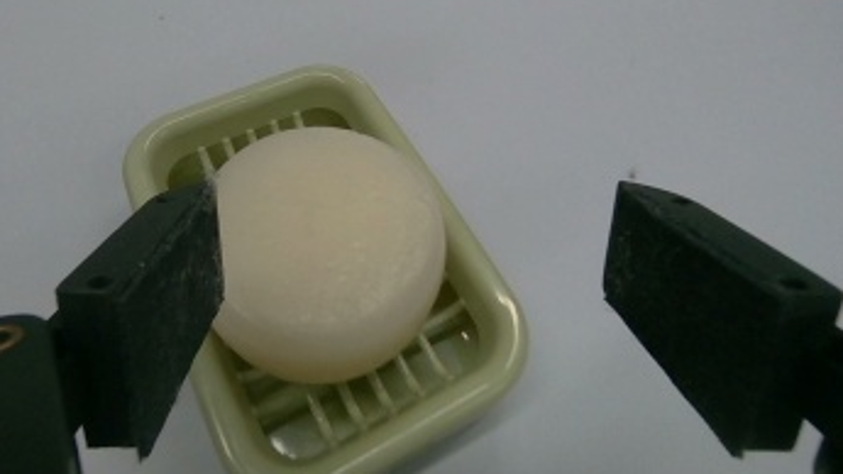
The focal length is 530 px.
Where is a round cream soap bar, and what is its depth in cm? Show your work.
Position in the image: (328, 250)
Edges: (324, 127), (333, 381)
Span in pixels = sqrt((333 - 324)**2 + (381 - 127)**2) = 254 px
Actual span ~ 6.7 cm
Depth = focal length * actual span / span in pixels = 530 * 6.7 / 254 = 14.0 cm
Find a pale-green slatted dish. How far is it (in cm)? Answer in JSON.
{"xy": [467, 282], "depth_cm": 14.9}
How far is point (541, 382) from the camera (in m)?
0.162
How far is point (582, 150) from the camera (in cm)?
21.0
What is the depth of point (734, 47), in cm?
24.2
